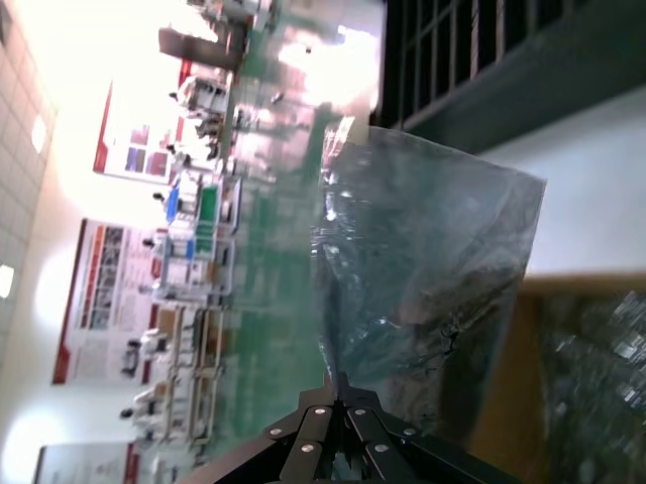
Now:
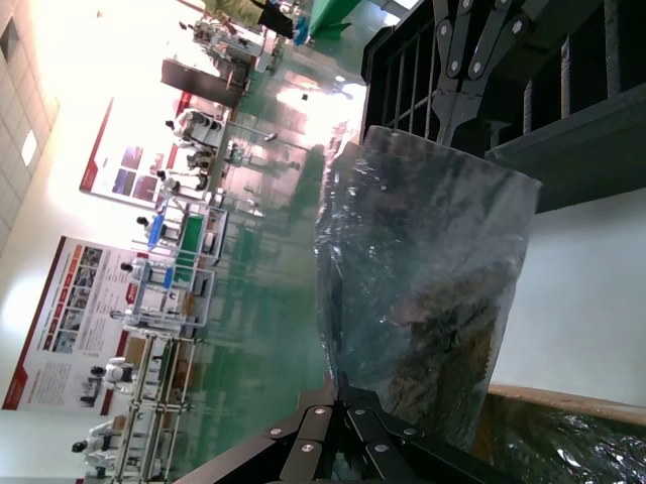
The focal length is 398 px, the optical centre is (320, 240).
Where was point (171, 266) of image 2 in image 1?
[191, 239]
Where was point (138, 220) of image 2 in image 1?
[154, 196]
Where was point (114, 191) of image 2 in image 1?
[127, 169]
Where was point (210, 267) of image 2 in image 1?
[229, 236]
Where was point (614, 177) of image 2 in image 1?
out of view
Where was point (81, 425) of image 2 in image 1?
[125, 393]
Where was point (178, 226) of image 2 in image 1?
[193, 198]
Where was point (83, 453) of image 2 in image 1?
[130, 419]
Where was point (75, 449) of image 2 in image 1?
[123, 415]
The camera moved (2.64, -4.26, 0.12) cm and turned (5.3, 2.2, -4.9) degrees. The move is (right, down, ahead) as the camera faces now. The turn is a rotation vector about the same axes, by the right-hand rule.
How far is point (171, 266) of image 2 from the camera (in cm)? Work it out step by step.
Match in image 1: (191, 239)
Lens distortion: small
Corrected for the turn = (191, 239) rotated by (-5.3, -2.2, 4.9) degrees = (172, 264)
Disparity in y = 264 − 266 = -2 px, too small to triangulate
Depth by eye ≈ 612.3 cm
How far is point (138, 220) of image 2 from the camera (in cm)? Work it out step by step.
Match in image 1: (154, 196)
Lens distortion: small
Corrected for the turn = (154, 196) rotated by (-5.3, -2.2, 4.9) degrees = (140, 218)
Disparity in x = 140 − 138 = 2 px, too small to triangulate
Depth by eye ≈ 639.8 cm
